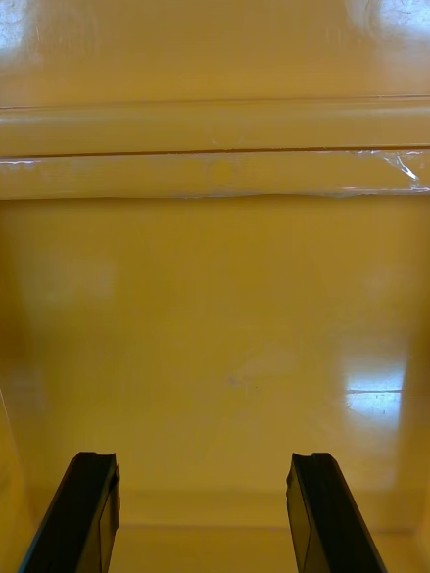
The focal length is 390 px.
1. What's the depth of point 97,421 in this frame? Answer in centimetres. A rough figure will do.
27 centimetres
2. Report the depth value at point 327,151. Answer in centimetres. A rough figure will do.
14 centimetres
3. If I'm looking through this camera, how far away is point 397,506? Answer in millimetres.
295 millimetres
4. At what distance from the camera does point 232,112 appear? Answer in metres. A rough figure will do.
0.13 metres
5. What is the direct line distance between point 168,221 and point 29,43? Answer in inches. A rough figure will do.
4 inches
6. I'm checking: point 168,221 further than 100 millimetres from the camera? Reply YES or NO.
YES
